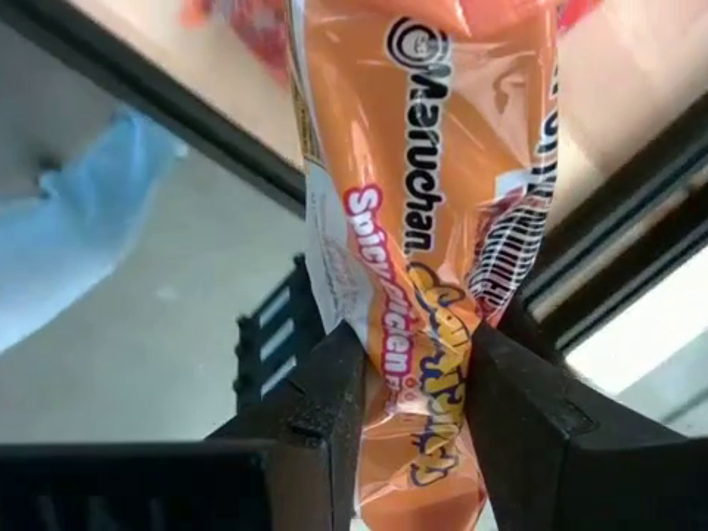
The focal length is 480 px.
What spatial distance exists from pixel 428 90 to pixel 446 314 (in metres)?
0.037

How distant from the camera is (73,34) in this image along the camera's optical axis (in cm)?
17.4

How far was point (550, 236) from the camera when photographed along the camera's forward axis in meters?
0.262

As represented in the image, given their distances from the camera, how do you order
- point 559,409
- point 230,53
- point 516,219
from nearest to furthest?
point 559,409, point 516,219, point 230,53

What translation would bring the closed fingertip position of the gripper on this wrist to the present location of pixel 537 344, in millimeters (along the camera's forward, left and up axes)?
(133, -79, -22)

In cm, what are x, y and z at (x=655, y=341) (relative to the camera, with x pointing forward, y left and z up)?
(32.6, -21.3, -5.3)

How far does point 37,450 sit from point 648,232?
11.44 inches

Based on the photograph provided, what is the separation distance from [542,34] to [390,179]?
1.24 inches

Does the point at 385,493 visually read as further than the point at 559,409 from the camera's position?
Yes

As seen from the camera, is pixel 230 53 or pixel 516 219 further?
pixel 230 53

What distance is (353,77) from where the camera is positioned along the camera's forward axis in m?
0.073

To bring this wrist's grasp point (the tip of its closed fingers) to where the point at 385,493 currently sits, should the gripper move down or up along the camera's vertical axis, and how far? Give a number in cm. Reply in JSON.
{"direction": "down", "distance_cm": 3.0}

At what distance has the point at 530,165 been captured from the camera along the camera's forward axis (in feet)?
0.262

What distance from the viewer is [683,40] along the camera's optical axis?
0.686 ft

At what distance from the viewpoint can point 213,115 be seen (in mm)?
198

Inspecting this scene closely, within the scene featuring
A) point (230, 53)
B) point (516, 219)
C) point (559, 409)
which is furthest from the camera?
point (230, 53)

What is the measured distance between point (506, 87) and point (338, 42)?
27 millimetres

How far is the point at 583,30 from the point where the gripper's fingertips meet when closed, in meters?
0.173

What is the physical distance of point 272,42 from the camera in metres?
0.185

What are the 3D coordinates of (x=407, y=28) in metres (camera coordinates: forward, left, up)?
(0.069, -0.008, 0.034)

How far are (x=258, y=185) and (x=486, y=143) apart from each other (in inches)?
6.27

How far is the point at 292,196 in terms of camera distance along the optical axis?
8.87 inches

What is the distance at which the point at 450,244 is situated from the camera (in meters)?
0.080

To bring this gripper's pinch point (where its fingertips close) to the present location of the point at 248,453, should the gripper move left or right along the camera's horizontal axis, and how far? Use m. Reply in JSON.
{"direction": "left", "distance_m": 0.024}

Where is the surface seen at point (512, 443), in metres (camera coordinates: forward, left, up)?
(0.074, -0.025, -0.028)

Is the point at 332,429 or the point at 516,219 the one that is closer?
the point at 332,429

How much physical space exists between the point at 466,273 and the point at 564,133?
0.179 m
